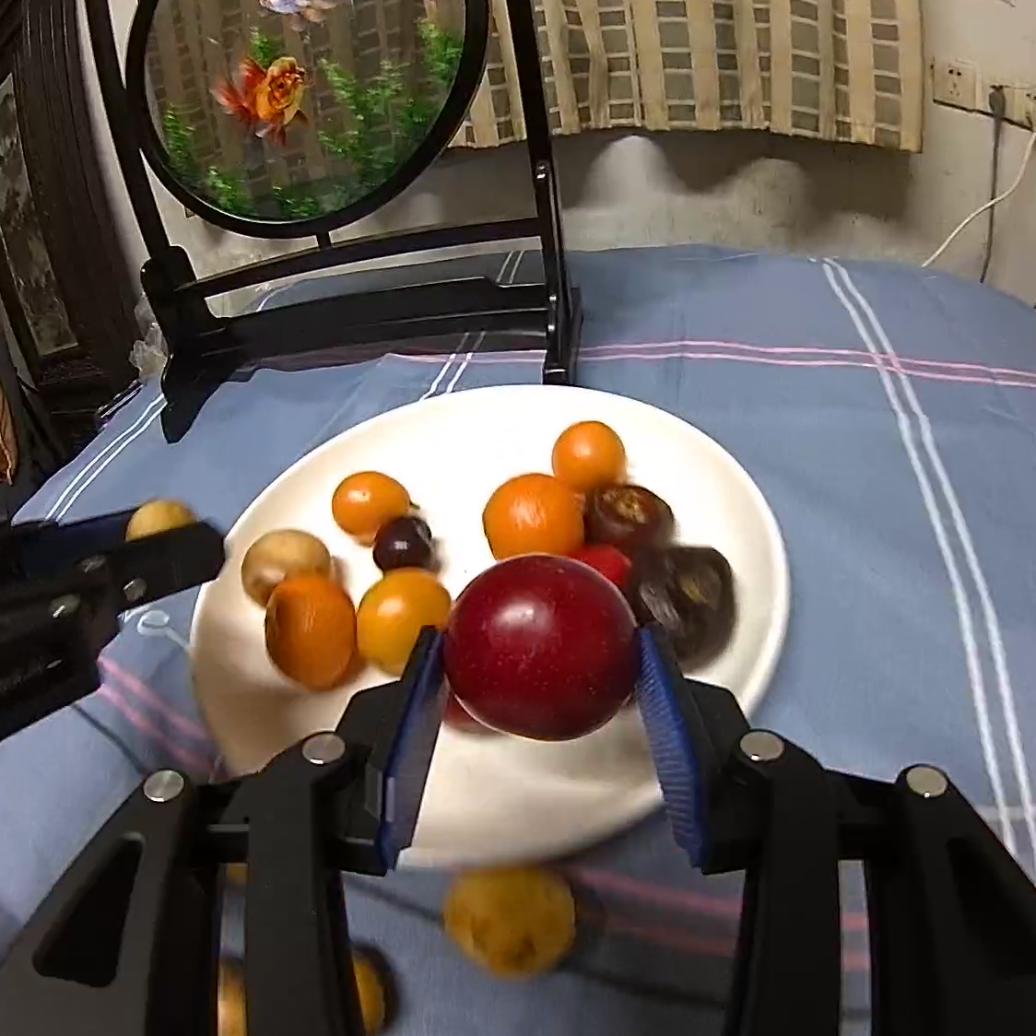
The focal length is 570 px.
(1) Ignore everything else; how wide is the big red fruit at column 540, row 653?
Solution: Approx. 4.0 centimetres
(2) Between the white plate at column 504, row 799 and the spotted yellow fruit at column 509, row 920, how far is it?
Solution: Approx. 5.2 centimetres
(3) Estimate how far from the lens the black stand at column 207, row 350 is.
Solution: Approx. 44.6 centimetres
(4) distance from camera to the big red fruit at column 540, row 653?
Solution: Approx. 10.6 centimetres
